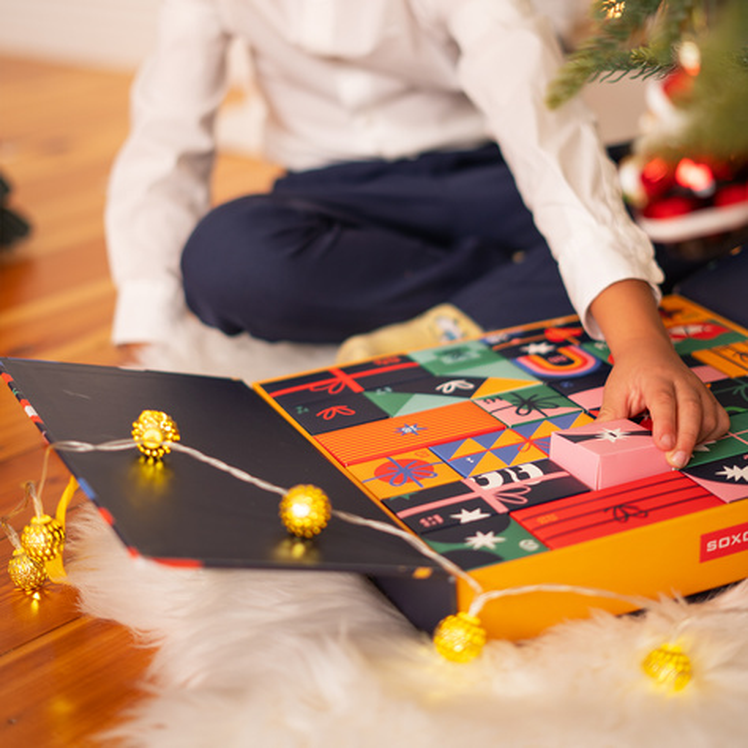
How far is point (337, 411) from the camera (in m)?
1.434
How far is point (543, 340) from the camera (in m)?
1.576
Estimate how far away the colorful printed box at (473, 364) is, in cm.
152.4
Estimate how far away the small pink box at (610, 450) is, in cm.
130.3
